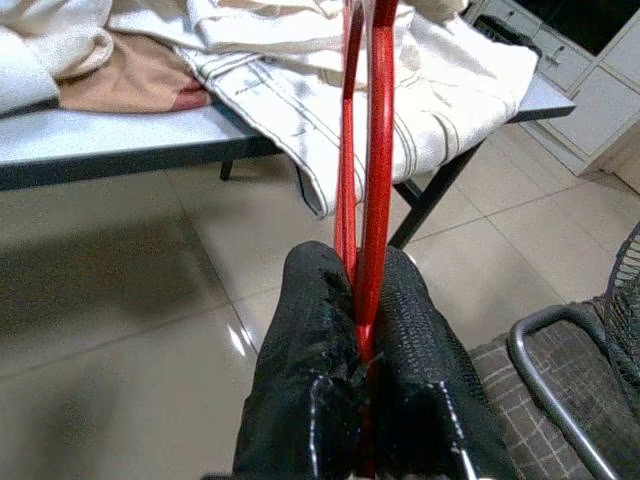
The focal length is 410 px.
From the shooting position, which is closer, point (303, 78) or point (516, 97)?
point (303, 78)

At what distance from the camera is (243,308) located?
984 millimetres

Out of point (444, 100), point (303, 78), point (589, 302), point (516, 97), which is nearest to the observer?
point (303, 78)

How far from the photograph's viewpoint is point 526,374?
604 mm

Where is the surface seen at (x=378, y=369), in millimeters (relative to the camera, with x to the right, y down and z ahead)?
(9, 20, 63)

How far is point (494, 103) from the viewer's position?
13.93 inches

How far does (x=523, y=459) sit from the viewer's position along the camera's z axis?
0.565 metres

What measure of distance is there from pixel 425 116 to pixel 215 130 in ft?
0.467

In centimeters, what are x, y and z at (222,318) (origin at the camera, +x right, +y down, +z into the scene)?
(-23.2, 18.5, 95.1)

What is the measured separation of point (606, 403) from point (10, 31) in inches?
32.76

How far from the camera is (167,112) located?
23.4cm

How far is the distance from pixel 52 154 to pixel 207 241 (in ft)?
2.984

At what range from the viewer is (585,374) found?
2.193ft

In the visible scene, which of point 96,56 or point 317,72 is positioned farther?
point 317,72

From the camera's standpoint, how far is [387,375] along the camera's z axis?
2.37 inches

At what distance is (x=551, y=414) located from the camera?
0.583 m

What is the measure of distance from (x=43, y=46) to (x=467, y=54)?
36.8 centimetres

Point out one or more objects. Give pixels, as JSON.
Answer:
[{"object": "red hanger", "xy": [369, 150]}]
